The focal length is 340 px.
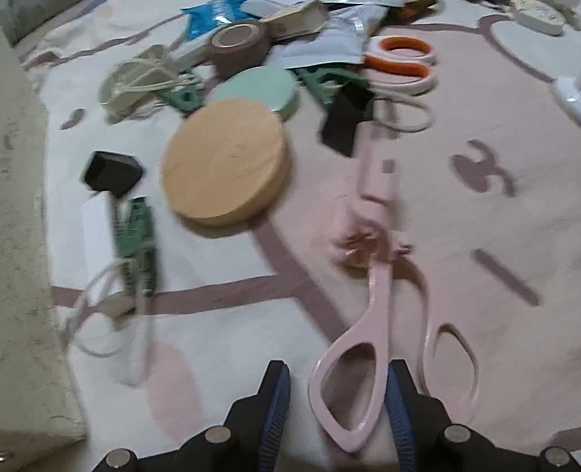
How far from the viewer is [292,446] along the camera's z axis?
0.360 feet

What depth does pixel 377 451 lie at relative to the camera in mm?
103

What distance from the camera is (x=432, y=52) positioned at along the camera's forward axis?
0.174m

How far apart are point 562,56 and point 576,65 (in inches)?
0.53

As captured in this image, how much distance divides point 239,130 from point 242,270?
0.066 m

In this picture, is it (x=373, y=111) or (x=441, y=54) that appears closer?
(x=373, y=111)

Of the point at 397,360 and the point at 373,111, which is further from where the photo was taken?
the point at 373,111

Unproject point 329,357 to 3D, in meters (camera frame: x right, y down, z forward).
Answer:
(0.014, 0.044, 0.116)

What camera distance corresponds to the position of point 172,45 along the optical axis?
24.0 cm

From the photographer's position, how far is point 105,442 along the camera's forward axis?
121mm

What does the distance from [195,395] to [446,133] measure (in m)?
0.171

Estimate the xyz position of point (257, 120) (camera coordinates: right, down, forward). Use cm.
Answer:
(-1.7, -5.5, 15.4)

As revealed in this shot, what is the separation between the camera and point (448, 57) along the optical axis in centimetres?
18.1

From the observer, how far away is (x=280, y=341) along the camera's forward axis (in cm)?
12.9

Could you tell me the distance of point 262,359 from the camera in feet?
0.417

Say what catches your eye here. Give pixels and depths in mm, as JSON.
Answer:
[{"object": "pink scissors", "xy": [375, 327], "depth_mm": 118}]

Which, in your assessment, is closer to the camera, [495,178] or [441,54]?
[495,178]

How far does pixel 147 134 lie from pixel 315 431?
19.1 cm
